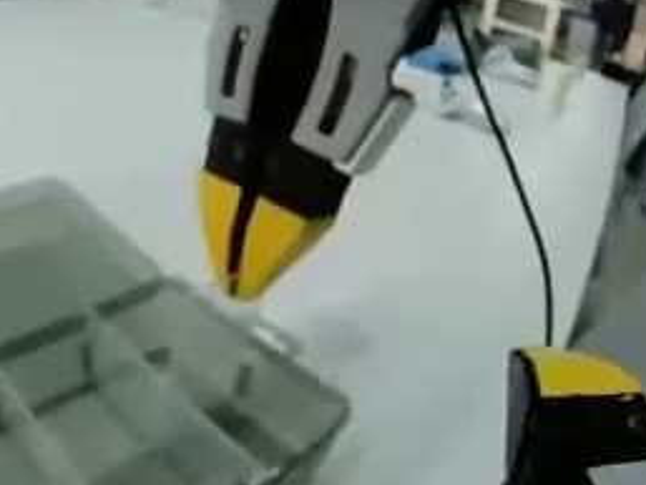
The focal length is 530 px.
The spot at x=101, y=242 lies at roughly 28.4cm from the camera.
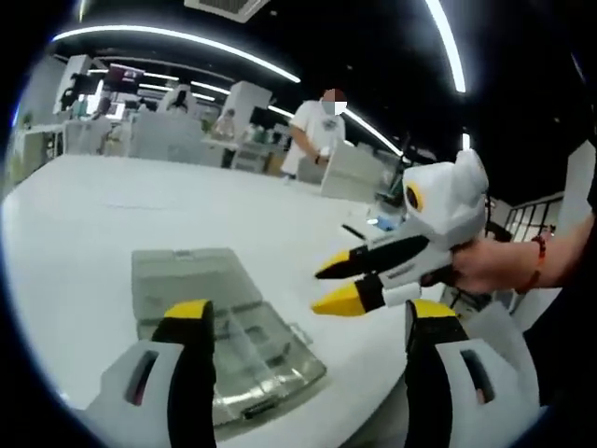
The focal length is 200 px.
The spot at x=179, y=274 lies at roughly 21.6cm from the camera.
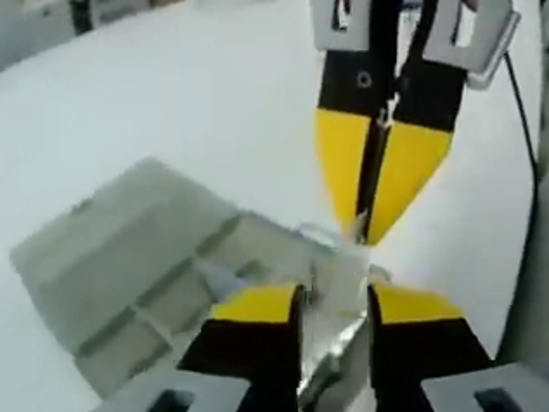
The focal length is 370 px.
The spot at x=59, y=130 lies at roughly 48.2cm from the camera.
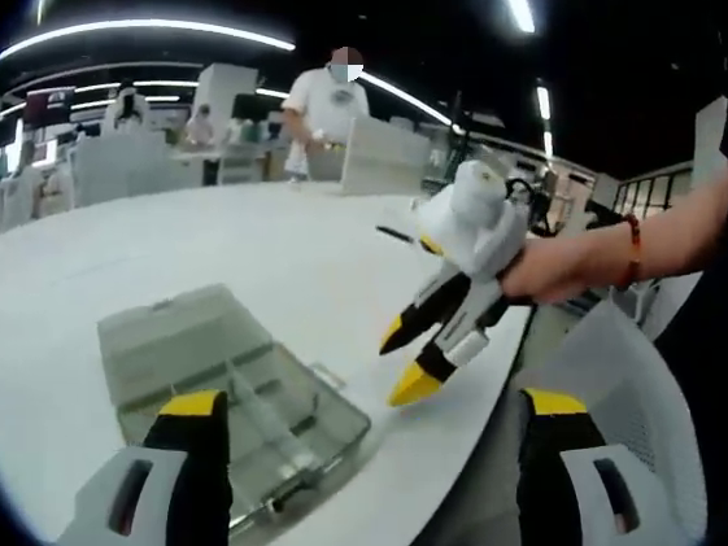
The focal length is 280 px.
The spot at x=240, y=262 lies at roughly 45.2cm from the camera.
